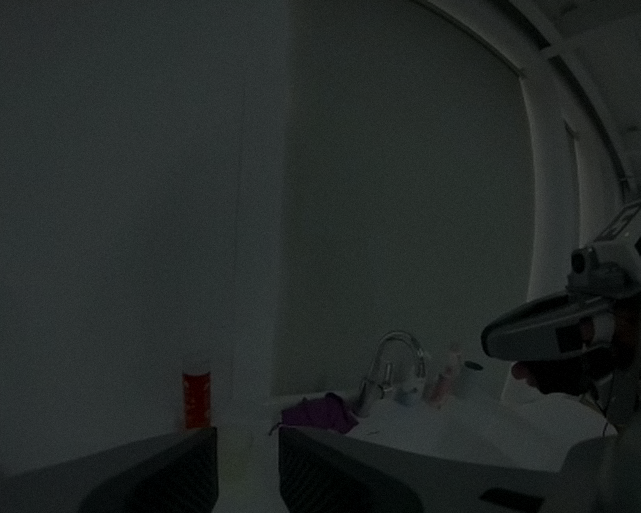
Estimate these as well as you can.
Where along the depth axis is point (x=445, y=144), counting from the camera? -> The camera is 95.9 centimetres from point (x=445, y=144).
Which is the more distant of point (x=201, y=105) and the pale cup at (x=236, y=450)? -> point (x=201, y=105)
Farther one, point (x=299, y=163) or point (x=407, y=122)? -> Point (x=407, y=122) is further.
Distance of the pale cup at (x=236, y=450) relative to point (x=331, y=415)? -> The distance is about 26.7 centimetres.
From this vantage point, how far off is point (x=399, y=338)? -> Looks like 51.7 centimetres.
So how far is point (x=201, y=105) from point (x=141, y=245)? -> Approximately 34.1 centimetres.
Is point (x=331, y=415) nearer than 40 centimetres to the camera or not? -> No.
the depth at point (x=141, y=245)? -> About 41.5 centimetres.
